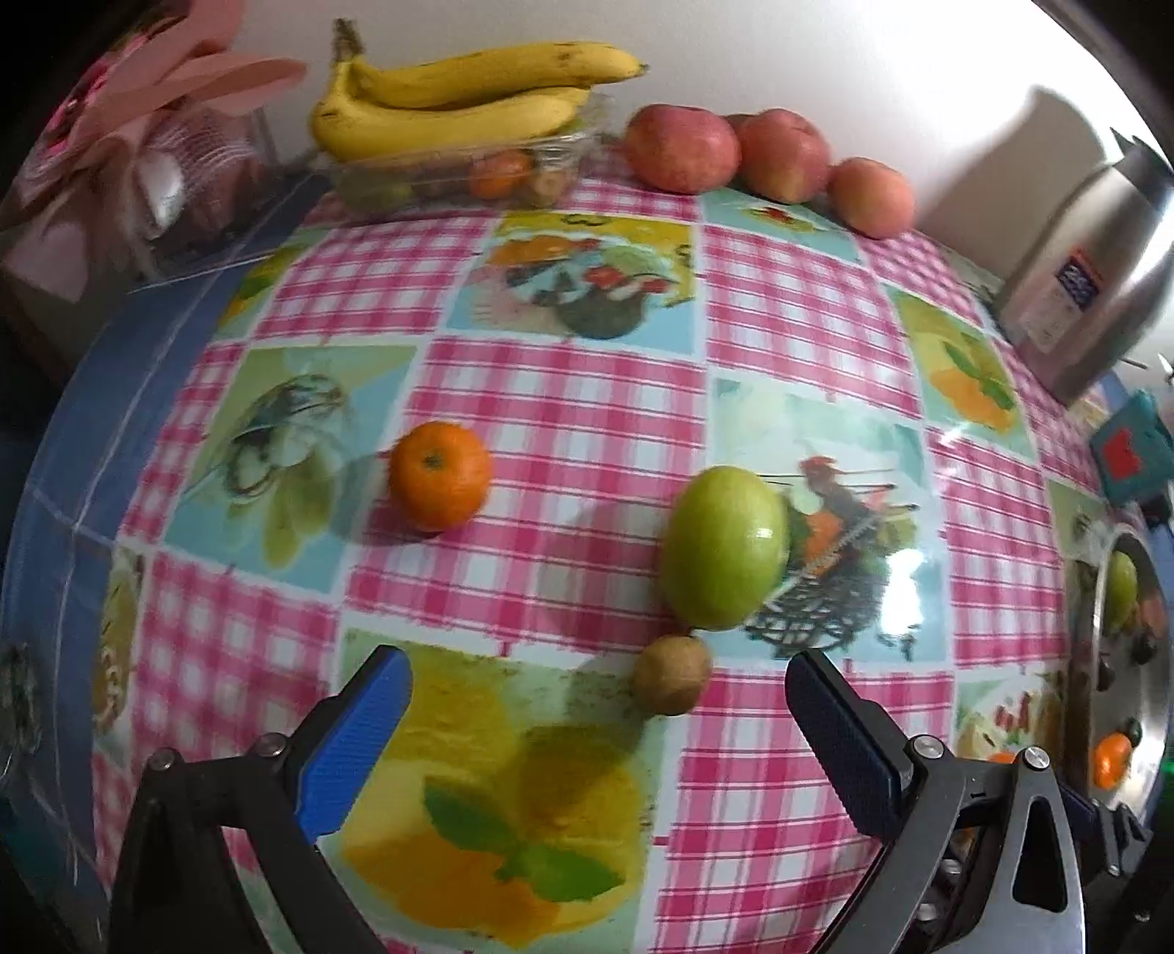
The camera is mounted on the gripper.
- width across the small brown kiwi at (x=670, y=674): 0.022 metres
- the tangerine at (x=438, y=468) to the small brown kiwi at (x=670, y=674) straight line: 0.092 metres
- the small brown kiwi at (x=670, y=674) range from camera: 0.121 metres
